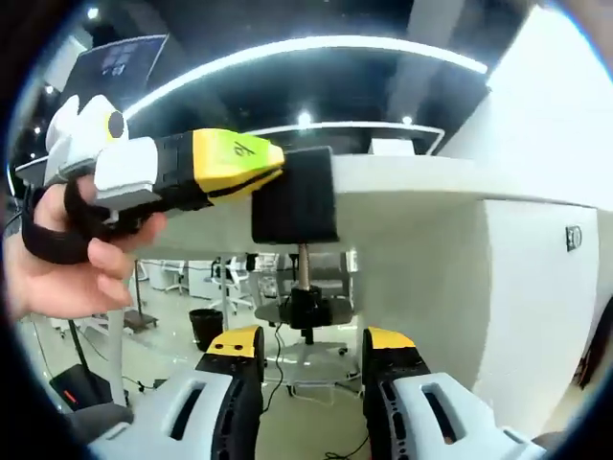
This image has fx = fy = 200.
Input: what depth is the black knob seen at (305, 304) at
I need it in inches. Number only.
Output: 5
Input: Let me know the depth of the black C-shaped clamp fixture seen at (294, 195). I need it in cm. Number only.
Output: 11
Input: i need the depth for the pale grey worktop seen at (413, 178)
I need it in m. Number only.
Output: 0.11
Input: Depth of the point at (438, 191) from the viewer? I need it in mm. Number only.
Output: 108
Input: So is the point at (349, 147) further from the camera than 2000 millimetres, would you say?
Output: Yep.
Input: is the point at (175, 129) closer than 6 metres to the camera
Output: Yep.
